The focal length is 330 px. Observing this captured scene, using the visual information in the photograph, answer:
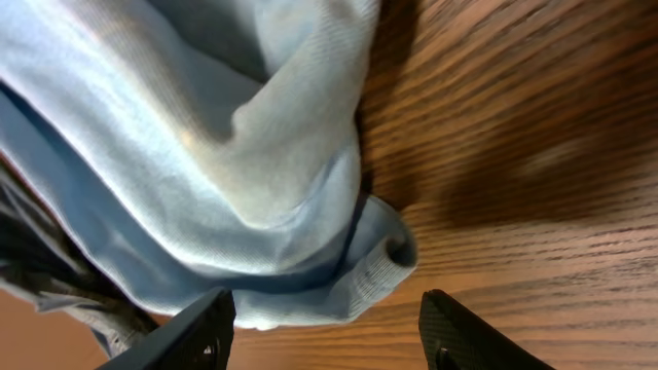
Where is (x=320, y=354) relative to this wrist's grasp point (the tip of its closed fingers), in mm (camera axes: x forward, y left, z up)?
(121, 4, -76)

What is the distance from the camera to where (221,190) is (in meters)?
0.102

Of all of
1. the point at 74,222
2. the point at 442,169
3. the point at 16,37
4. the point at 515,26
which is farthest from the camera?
the point at 74,222

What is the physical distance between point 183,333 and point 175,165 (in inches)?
2.74

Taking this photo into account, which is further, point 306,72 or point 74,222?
point 74,222

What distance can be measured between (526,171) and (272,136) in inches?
2.61

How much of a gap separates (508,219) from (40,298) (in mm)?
583

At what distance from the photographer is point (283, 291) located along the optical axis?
124 mm

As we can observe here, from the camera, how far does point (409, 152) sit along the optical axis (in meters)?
0.101

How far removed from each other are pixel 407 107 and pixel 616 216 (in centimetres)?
5.7

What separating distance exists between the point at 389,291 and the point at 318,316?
32 mm

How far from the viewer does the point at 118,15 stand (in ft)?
0.292

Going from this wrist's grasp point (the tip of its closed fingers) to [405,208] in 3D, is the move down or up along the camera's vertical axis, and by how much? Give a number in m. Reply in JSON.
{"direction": "up", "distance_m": 0.026}

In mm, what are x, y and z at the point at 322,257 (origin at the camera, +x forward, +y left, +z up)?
(115, 1, -26)

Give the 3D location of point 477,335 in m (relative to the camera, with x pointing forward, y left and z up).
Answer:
(0.065, -0.030, -0.030)

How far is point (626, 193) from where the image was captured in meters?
0.076

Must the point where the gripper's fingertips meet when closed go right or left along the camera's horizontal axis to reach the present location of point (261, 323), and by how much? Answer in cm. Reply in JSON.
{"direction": "left", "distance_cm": 2.4}

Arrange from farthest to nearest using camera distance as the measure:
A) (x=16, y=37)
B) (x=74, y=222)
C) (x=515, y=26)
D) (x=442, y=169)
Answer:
(x=74, y=222) → (x=16, y=37) → (x=442, y=169) → (x=515, y=26)

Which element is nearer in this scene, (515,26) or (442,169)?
(515,26)

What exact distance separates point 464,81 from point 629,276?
0.219 feet

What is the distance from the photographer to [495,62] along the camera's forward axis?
76mm

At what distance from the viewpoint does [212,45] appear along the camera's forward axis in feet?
0.338

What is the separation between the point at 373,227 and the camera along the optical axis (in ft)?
0.376

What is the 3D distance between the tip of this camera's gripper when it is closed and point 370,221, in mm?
34

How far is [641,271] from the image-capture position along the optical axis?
84mm

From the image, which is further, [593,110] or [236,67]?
[236,67]

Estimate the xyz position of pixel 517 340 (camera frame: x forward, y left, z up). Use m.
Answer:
(0.118, -0.069, -0.056)
